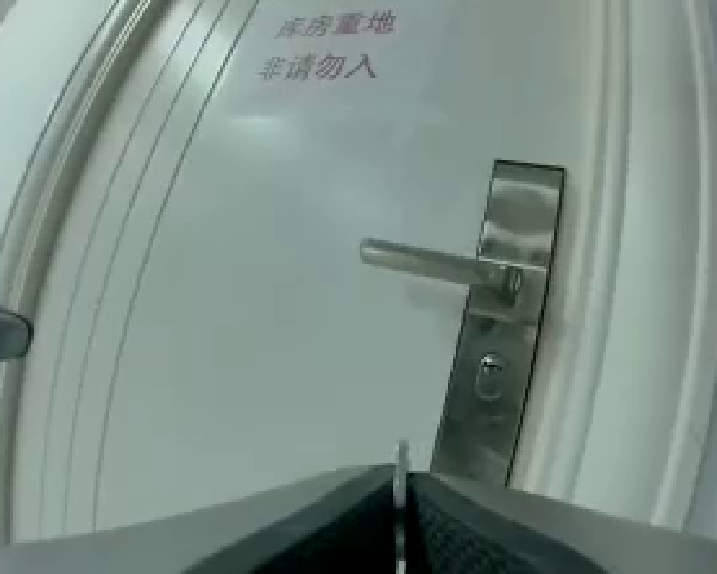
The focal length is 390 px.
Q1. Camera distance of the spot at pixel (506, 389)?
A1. 31.4 cm

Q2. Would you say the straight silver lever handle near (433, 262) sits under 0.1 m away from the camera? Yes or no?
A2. no

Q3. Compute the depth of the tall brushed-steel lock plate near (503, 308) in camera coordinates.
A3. 32.9 cm

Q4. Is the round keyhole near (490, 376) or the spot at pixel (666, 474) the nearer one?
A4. the spot at pixel (666, 474)

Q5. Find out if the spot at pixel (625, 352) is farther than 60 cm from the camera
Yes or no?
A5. no

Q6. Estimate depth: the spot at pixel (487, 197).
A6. 36.0 cm

